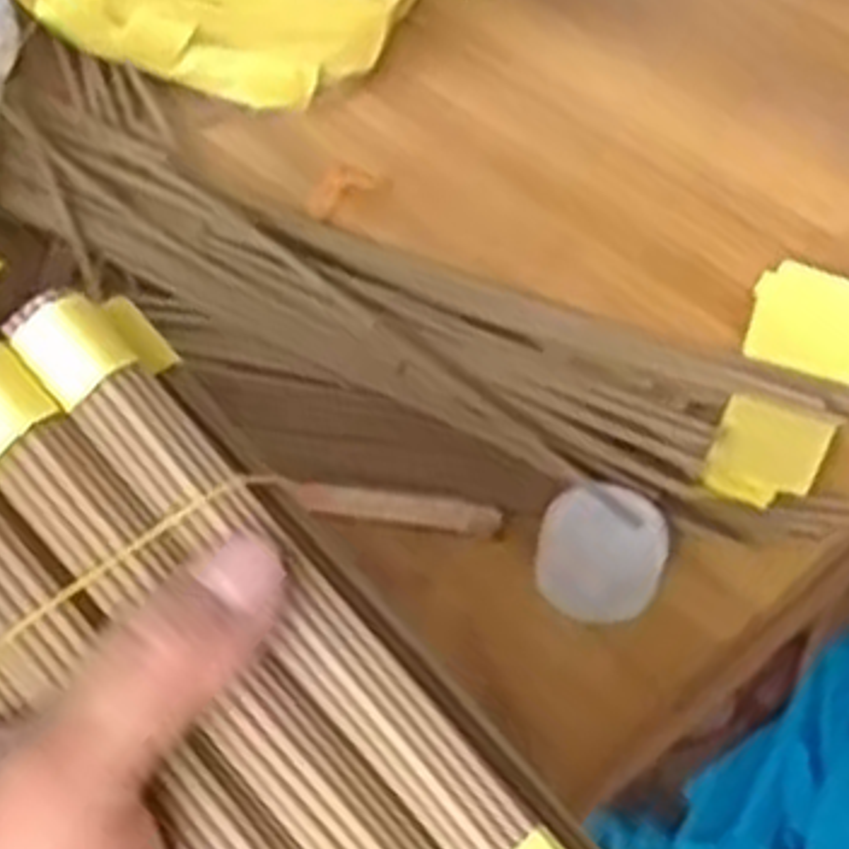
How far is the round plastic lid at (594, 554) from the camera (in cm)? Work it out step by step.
Edges: (599, 483), (599, 627)
Actual size ≈ 4.3 cm
Size in pixels = 627 - 483 = 144 px
Focal length ≈ 1720 px
Distance from the camera = focal length * actual size / size in pixels = 1720 * 4.3 / 144 = 51.4 cm
